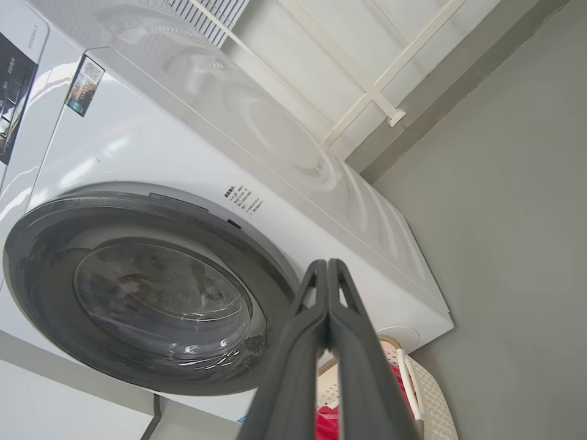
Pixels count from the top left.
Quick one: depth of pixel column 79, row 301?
53.7 cm.
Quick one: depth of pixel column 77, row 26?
35.9 cm.
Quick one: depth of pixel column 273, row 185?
41.3 cm.
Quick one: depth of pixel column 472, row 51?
103.5 cm.
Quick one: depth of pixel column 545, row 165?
59.2 cm.
